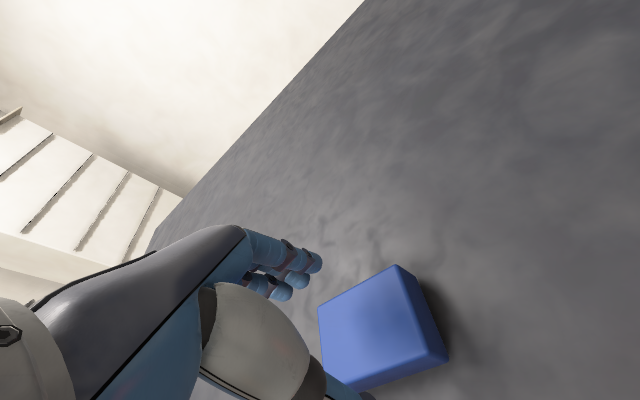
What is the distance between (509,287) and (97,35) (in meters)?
3.58

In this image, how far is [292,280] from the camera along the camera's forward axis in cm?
17.7

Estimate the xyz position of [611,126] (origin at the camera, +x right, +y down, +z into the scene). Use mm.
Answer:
(179, -45, 167)

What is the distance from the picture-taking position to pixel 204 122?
3185 mm

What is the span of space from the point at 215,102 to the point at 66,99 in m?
1.51

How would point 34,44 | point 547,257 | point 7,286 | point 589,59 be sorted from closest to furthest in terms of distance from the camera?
1. point 547,257
2. point 589,59
3. point 7,286
4. point 34,44

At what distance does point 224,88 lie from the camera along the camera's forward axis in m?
2.95

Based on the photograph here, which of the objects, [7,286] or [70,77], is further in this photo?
[70,77]

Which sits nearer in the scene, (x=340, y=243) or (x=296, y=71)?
(x=340, y=243)

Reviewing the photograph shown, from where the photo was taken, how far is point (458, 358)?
16.3 centimetres

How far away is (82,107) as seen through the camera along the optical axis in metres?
2.93

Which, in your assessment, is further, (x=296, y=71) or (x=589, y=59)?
(x=296, y=71)

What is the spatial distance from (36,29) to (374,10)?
136.12 inches

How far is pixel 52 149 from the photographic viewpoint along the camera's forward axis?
2.24 m

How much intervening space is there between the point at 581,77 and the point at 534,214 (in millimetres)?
112

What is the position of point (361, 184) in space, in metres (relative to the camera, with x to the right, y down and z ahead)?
(0.047, -0.018, 0.309)

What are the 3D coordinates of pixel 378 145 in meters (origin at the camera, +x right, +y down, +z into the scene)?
(0.070, -0.065, 0.323)

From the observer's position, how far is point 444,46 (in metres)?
0.33

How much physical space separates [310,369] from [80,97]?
154.43 inches

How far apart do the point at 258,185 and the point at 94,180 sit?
2.59 meters

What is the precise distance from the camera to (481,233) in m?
0.19

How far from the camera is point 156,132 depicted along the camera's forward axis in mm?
3207

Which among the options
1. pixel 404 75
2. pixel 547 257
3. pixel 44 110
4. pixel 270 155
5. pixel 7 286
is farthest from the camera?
pixel 44 110
